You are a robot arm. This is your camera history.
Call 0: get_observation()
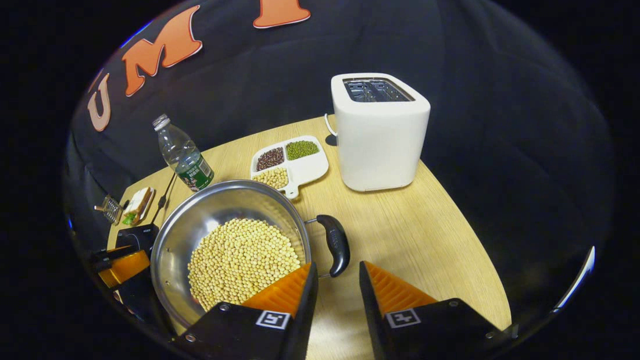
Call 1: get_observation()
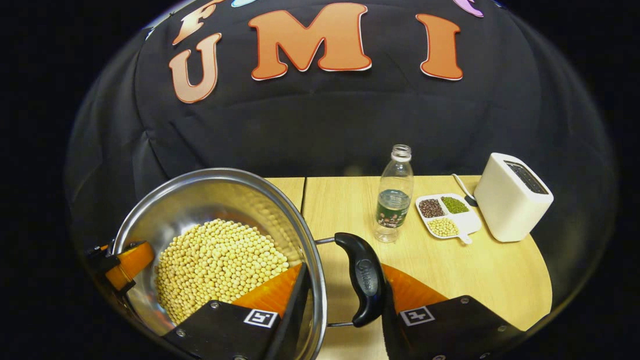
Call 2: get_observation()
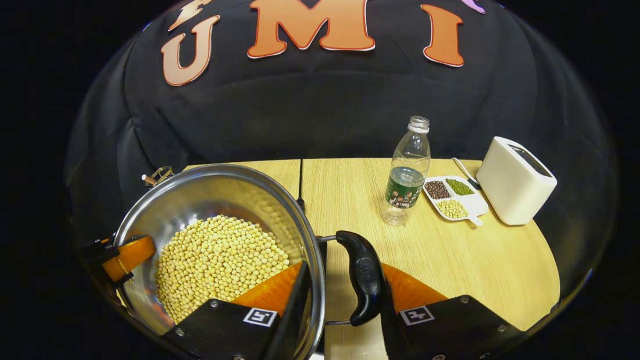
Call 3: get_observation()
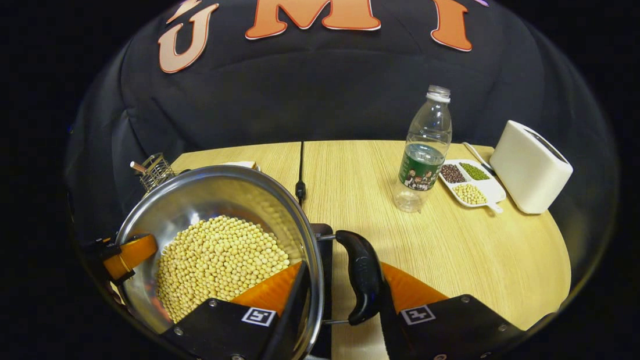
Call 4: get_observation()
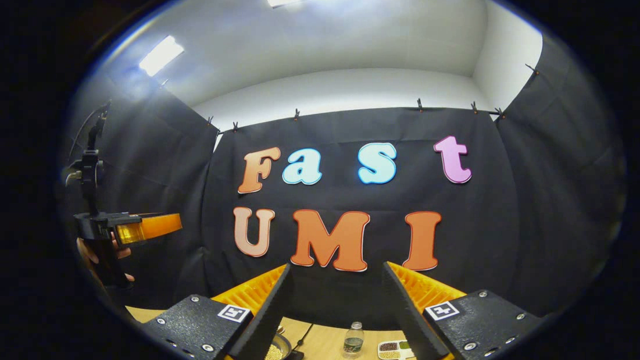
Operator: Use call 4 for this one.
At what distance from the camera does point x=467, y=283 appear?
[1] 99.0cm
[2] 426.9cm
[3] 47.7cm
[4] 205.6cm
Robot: [3] 47.7cm
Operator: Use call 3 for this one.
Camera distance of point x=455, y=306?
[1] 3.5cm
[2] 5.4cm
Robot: [2] 5.4cm
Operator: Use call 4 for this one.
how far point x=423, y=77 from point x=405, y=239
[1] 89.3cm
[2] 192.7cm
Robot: [2] 192.7cm
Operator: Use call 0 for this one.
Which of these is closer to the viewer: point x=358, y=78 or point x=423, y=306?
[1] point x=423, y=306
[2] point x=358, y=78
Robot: [1] point x=423, y=306
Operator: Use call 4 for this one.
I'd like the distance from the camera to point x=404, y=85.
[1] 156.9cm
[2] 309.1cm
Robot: [1] 156.9cm
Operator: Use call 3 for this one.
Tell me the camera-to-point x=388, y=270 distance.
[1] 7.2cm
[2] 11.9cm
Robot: [2] 11.9cm
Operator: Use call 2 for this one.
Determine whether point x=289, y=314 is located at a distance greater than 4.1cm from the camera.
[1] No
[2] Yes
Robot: [2] Yes
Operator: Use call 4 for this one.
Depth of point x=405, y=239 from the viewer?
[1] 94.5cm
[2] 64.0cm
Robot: [2] 64.0cm
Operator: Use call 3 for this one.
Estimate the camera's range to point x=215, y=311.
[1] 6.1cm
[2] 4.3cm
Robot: [1] 6.1cm
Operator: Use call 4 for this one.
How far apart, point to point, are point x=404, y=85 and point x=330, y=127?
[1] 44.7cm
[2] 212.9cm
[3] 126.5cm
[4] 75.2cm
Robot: [3] 126.5cm
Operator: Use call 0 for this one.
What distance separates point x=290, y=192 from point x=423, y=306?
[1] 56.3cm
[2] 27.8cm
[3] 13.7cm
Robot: [2] 27.8cm
